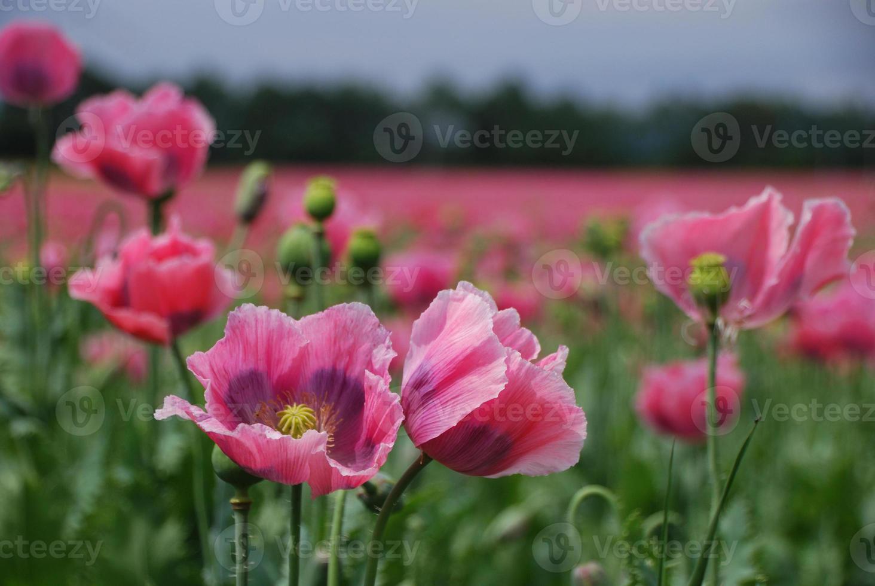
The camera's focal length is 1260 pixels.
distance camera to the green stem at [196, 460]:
72 cm
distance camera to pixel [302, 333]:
53 cm
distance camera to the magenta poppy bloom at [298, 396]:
54 cm
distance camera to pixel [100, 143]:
88 cm
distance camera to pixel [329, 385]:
53 cm
